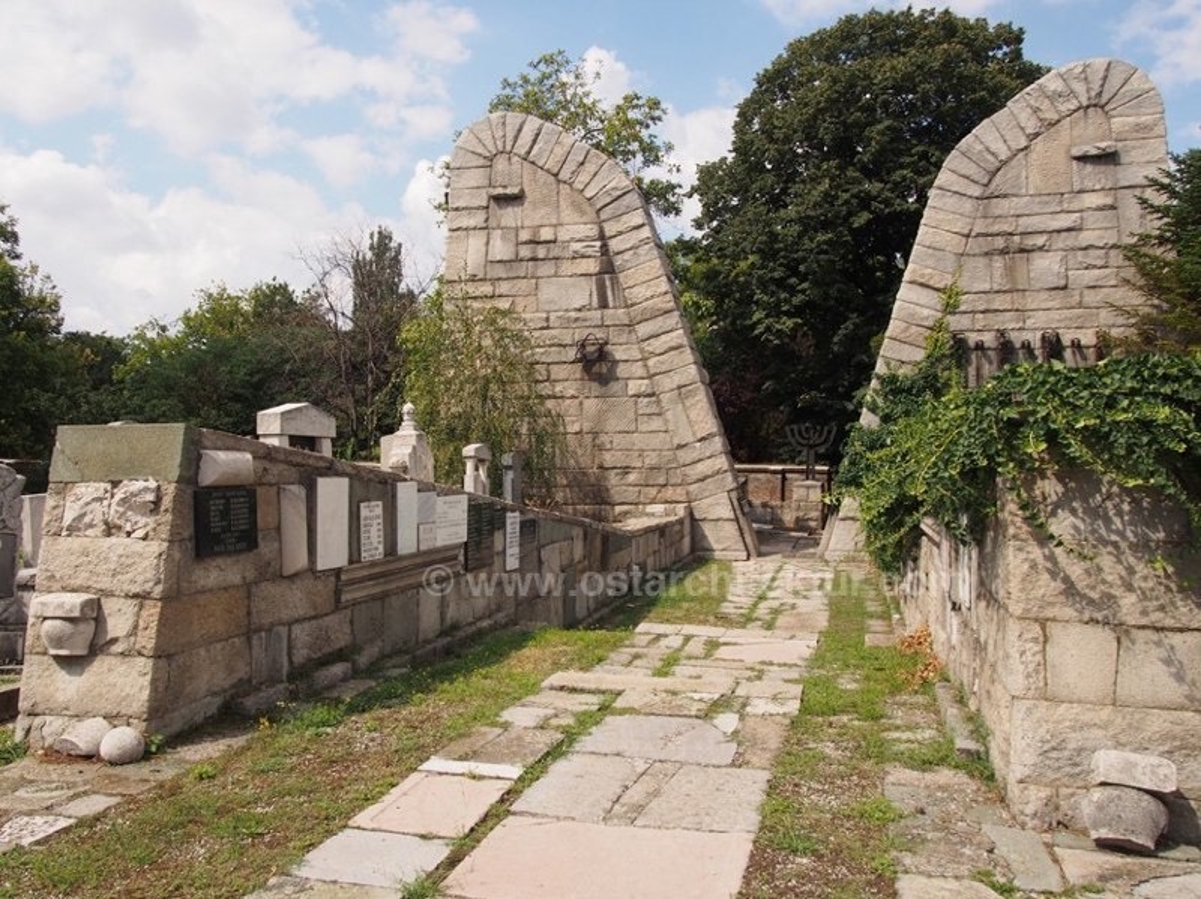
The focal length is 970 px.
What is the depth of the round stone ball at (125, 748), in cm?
371.3
